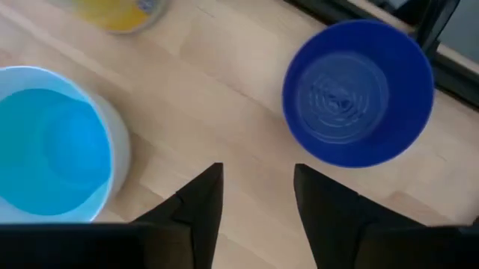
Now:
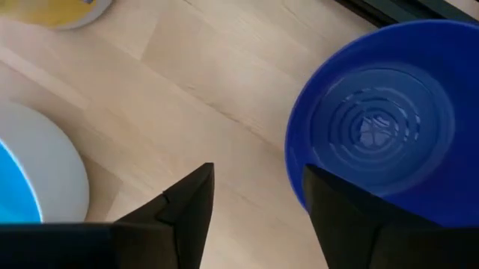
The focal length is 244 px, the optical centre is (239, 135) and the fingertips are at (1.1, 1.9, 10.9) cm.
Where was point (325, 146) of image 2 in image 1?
[307, 113]
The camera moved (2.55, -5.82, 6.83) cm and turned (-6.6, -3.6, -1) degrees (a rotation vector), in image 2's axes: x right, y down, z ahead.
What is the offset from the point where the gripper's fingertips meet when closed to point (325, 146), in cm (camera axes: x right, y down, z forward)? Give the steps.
In image 1: (307, 113)
Lens distortion: small
Corrected for the turn = (307, 113) rotated by (6.6, 3.6, 1) degrees = (326, 85)
Shift in y = 85 - 146 = -61 px
Pixels from centre = 85 - 135 = -50 px
Depth = (focal length * move down - pixels from centre * move ahead) / shift = (244 * (-5.82) - (-50) * 6.83) / (-61) = (-1420.08 - (-341.5)) / (-61) = -1078.58 / (-61) = 17.7 cm
Right of the camera = (x - centre x) * depth / focal length = (325 - 239) * 17.7 / 244 = 6.2 cm
Down from the camera = (y - centre y) * depth / focal length = (146 - 135) * 17.7 / 244 = 0.8 cm
From the fingertips = (right, down, depth) - fingertips = (6.2, 0.8, 17.7) - (1.1, 1.9, 10.9) = (5.1, -1.1, 6.8) cm
Would closing now pinch that exact spot? no
